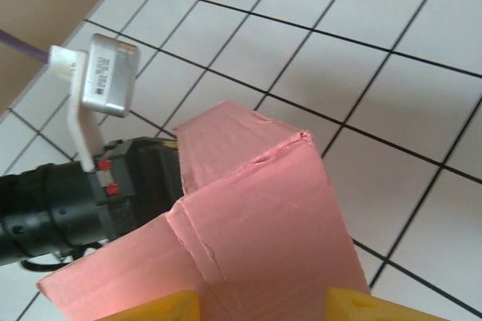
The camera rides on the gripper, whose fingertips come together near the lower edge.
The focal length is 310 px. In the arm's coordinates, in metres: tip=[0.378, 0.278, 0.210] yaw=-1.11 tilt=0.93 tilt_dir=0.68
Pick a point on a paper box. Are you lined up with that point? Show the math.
Paper box: at (262, 227)
Spot straight below the gripper: (264, 306)
Gap right in the image ≈ 0.004 m
Gap up in the image ≈ 0.020 m
Image right, in the arm's axes = (cos(yaw), sin(yaw)) = (cos(-1.11), sin(-1.11)) = (0.445, -0.896)
Image up, in the arm's axes = (-sin(yaw), cos(yaw)) = (0.896, 0.445)
Move = gap right × image right + gap up × image up = 0.004 × (0.445, -0.896) + 0.020 × (0.896, 0.445) = (0.020, 0.005) m
Target = tip + move = (0.378, 0.278) + (0.020, 0.005) = (0.398, 0.283) m
Distance to move = √(0.020² + 0.005²) = 0.021 m
Lined up (within 0.02 m)? 0.021 ≥ 0.02, so no
